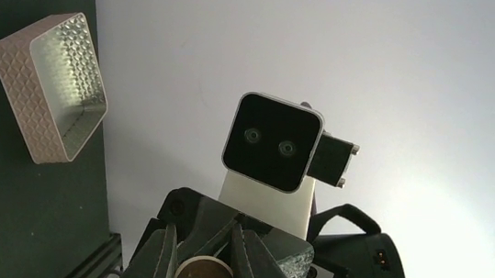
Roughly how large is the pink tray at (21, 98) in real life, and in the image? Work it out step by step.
Actual span ≈ 18.6 cm
Opposite edges: (33, 23), (81, 149)
Apparent span = √((81 − 33)² + (149 − 23)²) = 135 px
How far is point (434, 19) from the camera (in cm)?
68.5
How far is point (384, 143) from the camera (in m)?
0.708
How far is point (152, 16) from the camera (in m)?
0.762
